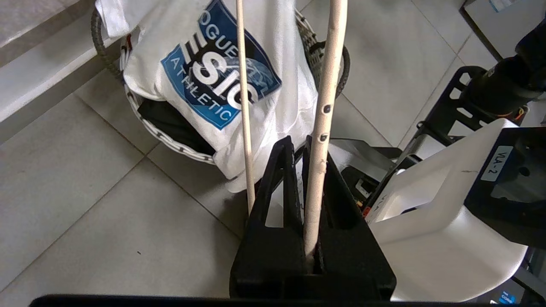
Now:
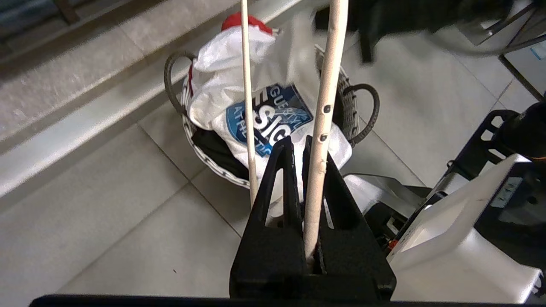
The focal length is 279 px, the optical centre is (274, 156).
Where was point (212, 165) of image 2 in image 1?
[166, 141]
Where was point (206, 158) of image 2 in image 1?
[159, 133]
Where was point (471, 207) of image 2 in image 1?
[455, 178]
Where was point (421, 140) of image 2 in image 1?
[386, 99]
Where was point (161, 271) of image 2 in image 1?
[124, 254]
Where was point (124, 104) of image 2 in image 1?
[53, 70]
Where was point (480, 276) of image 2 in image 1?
[468, 255]
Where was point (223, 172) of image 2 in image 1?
[180, 147]
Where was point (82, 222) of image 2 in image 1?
[19, 212]
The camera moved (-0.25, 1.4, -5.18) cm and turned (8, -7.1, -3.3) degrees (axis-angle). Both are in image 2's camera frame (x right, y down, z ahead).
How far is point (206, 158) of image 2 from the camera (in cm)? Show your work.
In image 1: (159, 133)
Lens distortion: small
With the camera's turn undone = (159, 133) rotated by (-8, 7.1, 3.3) degrees = (198, 167)
Disparity in y = 167 - 158 = 9 px, too small to triangulate
Estimated depth ≈ 53.0 cm
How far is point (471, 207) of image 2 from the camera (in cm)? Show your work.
In image 1: (455, 178)
Lens distortion: small
With the camera's turn undone = (455, 178) rotated by (-8, 7.1, 3.3) degrees = (511, 235)
Disparity in x = 511 - 471 = 40 px
Pixels from centre = 511 - 274 = 237 px
Depth = (focal length × move right - pixels from centre × move ahead) / disparity = (279 × (-0.25) - 237 × (-5.18)) / 40 = (-69.75 - (-1227.66)) / 40 = 1157.91 / 40 = 28.9 cm
